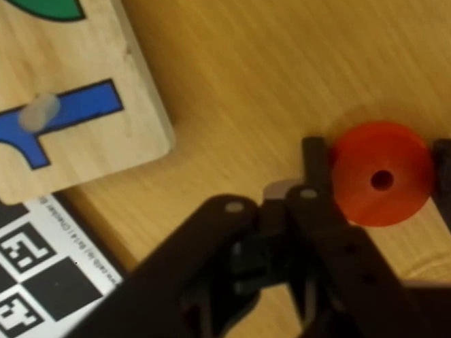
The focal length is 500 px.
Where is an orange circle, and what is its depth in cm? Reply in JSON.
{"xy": [378, 156], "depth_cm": 15.9}
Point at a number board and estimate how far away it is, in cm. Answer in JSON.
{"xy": [18, 30], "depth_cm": 13.3}
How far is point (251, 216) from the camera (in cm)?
11.6
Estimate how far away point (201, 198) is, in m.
0.17
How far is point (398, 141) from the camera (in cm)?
15.9
